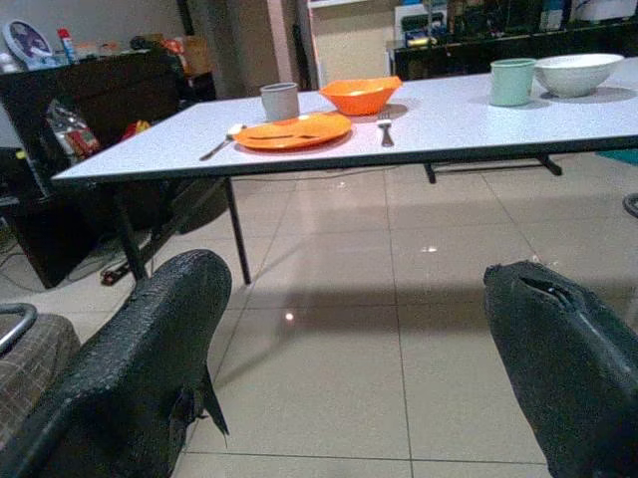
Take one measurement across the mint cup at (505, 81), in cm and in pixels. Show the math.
Real size ≈ 7.4 cm
Edges: (491, 81), (531, 82)
Apparent size = √((531 - 491)² + (82 - 81)²) = 40 px
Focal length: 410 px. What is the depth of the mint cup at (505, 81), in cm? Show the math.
Depth = focal length · real size / apparent size = 410 · 7.4 / 40 = 75.8 cm
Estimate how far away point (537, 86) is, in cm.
90.6
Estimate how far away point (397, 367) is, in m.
1.13
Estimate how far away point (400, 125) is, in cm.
77.3
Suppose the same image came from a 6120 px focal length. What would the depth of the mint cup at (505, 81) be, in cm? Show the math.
Depth = focal length · real size / apparent size = 6120 · 7.4 / 40 = 1132.2 cm
